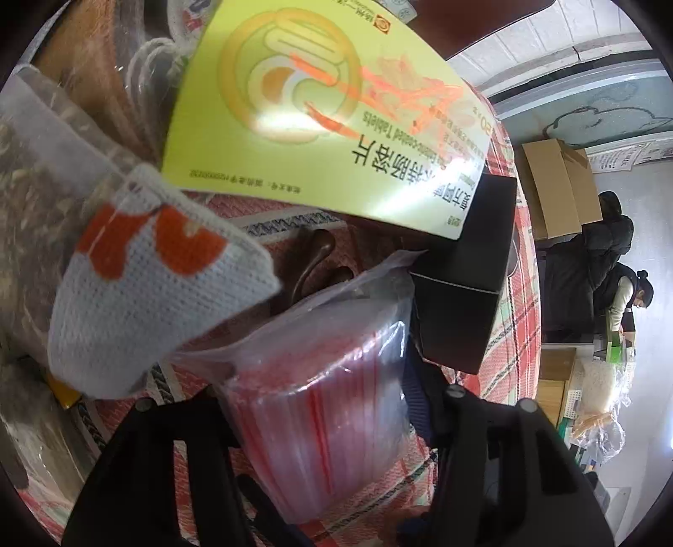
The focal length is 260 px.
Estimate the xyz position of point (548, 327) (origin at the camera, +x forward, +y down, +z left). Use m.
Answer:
(1.365, 0.383, -1.527)

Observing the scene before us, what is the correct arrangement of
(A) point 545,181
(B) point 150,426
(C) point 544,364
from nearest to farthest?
(B) point 150,426 < (A) point 545,181 < (C) point 544,364

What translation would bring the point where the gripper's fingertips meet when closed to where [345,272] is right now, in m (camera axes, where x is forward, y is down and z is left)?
(0.001, -0.036, -0.005)

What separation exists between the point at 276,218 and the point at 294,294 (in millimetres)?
38

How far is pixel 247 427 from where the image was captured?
62 millimetres

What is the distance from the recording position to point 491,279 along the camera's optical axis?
0.316 feet

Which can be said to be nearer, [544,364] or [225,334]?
[225,334]

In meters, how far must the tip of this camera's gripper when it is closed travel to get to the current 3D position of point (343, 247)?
0.050

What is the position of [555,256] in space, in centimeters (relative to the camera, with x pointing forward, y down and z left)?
(131.4, -12.2, -152.7)

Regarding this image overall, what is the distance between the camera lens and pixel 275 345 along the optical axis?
0.078m

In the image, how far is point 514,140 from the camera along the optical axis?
59.2cm

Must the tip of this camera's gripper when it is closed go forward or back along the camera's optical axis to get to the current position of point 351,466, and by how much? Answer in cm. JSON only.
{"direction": "back", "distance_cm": 4.6}

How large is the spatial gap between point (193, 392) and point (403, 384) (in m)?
0.092

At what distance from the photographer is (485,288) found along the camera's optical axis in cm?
9.4

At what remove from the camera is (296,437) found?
7.0 cm

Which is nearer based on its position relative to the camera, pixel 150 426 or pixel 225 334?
pixel 150 426

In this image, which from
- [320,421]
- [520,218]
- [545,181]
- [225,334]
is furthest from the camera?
[545,181]

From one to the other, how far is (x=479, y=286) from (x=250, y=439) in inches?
3.97

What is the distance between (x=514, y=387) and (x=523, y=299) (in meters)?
0.123

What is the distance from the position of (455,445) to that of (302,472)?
0.184 ft

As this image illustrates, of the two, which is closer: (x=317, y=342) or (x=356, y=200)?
(x=356, y=200)

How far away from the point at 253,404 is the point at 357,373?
3.8 centimetres

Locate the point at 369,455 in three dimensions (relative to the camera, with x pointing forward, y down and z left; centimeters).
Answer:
(9.0, 7.7, -1.4)

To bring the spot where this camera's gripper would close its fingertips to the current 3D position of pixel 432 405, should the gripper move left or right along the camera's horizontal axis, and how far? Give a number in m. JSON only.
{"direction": "right", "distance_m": 0.031}

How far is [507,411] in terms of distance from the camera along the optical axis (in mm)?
62

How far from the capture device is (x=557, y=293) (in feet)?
4.259

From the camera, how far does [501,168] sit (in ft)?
0.878
